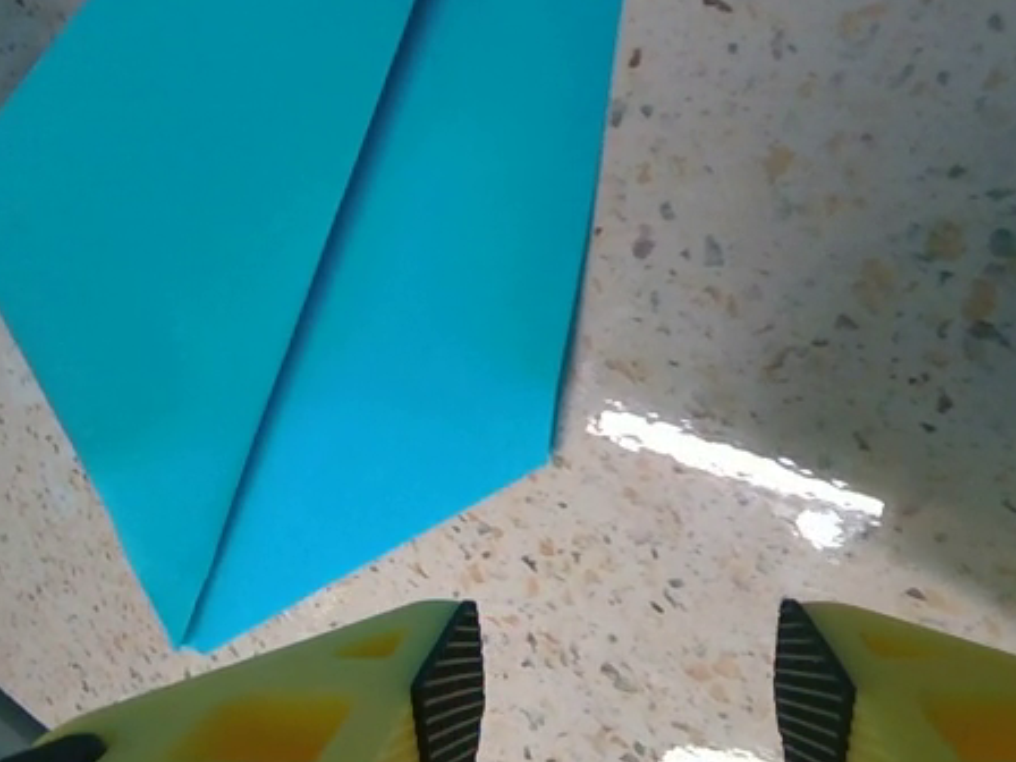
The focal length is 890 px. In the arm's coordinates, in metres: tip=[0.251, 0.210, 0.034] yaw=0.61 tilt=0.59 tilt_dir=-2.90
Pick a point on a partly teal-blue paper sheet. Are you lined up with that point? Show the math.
Partly teal-blue paper sheet: pixel (273, 216)
Where the gripper would land: (743, 530)
Offset right in the picture ≈ -0.086 m
Offset up in the picture ≈ 0.036 m
Picture right, in the arm's axes = (cos(yaw), sin(yaw)) = (cos(0.61), sin(0.61)) = (0.820, 0.573)
Picture up, in the arm's axes = (-sin(yaw), cos(yaw)) = (-0.573, 0.820)
Move = offset right · picture right + offset up · picture up = -0.086 · (0.820, 0.573) + 0.036 · (-0.573, 0.820) = (-0.091, -0.020) m
Goal = tip + move = (0.251, 0.210) + (-0.091, -0.020) = (0.160, 0.190) m
Length of the move = √((-0.091)² + (-0.020)²) = 0.093 m
Lined up (within 0.02 m)? 0.093 ≥ 0.02, so no
